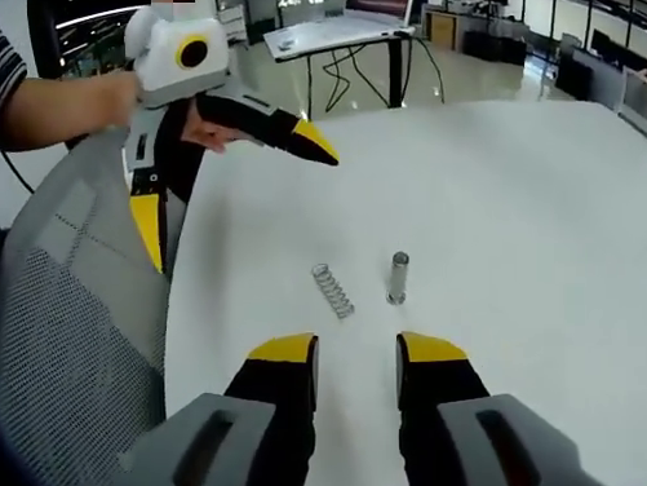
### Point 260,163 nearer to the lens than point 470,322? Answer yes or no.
No

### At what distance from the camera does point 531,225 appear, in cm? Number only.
24.7

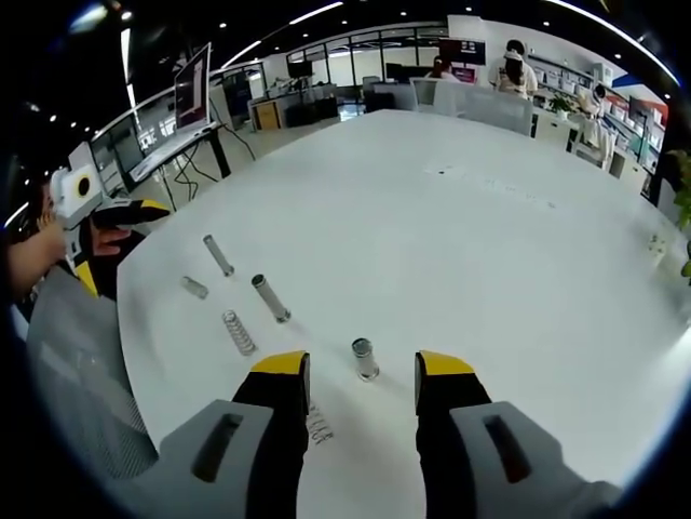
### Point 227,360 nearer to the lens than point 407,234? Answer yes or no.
Yes

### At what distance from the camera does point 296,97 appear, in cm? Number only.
385.9

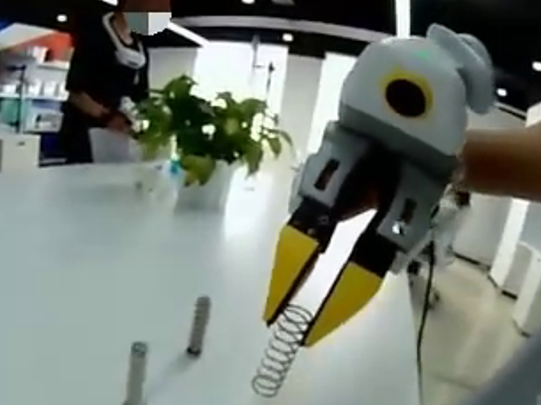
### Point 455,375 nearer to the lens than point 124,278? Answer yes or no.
No

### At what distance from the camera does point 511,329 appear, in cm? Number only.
314.1

